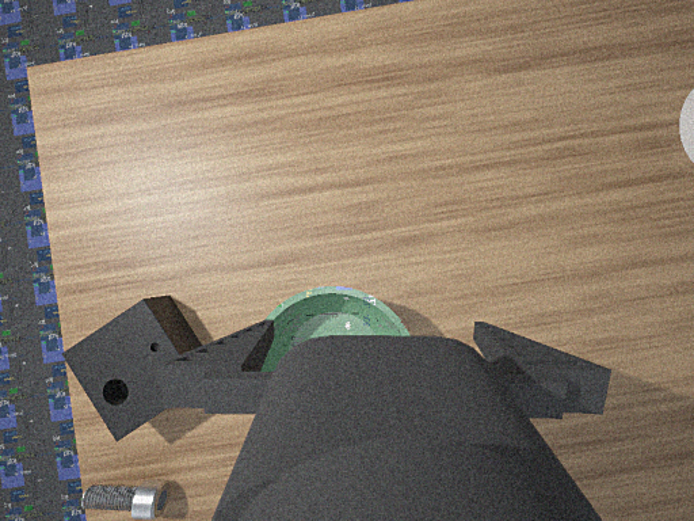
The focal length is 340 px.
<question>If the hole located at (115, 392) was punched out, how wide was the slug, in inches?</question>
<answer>0.7 inches</answer>
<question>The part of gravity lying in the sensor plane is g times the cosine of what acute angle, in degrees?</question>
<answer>88 deg</answer>
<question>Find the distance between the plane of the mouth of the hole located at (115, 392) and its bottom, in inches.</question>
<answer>0.7 inches</answer>
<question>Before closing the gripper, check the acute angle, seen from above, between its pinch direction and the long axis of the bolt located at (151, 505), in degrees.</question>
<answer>2 deg</answer>
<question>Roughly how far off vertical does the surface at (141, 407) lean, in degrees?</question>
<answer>90 deg</answer>
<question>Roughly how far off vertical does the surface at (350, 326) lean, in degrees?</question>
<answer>90 deg</answer>
